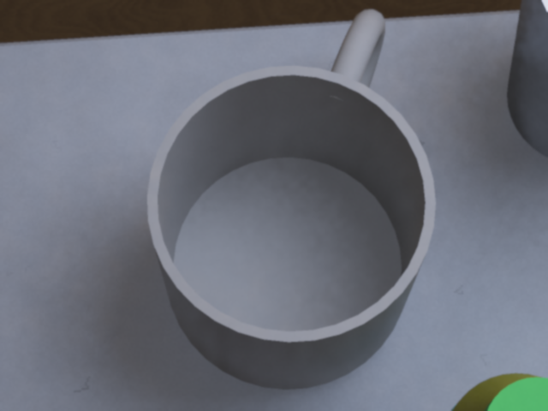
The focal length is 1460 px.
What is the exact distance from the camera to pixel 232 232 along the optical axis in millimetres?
502

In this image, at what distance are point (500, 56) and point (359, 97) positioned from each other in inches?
4.20

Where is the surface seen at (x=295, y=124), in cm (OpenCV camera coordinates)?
(0.7, -2.6, 47.7)

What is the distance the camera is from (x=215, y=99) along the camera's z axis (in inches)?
17.13

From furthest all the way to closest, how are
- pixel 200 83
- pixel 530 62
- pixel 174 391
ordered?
pixel 200 83 > pixel 174 391 > pixel 530 62

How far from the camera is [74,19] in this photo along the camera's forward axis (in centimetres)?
85.1

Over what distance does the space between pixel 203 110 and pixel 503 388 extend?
0.12 m

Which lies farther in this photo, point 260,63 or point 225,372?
point 260,63

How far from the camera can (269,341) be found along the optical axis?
1.360 feet

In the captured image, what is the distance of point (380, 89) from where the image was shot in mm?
522

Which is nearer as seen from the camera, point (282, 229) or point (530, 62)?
point (530, 62)

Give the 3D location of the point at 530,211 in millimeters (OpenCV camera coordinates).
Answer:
(90, 2, 509)

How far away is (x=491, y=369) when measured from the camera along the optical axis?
49.3cm

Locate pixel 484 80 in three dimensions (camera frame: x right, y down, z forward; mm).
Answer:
(75, -45, 523)

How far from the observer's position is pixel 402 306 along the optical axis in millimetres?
454

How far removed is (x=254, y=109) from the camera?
0.46m

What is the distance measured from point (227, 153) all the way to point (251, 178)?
0.02m

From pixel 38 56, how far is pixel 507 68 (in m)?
0.17

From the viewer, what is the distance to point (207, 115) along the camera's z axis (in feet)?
1.45

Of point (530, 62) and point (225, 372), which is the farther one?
point (225, 372)

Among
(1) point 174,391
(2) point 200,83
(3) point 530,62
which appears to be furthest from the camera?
(2) point 200,83

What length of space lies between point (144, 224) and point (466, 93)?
0.12 m

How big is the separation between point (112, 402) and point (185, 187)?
0.08 meters
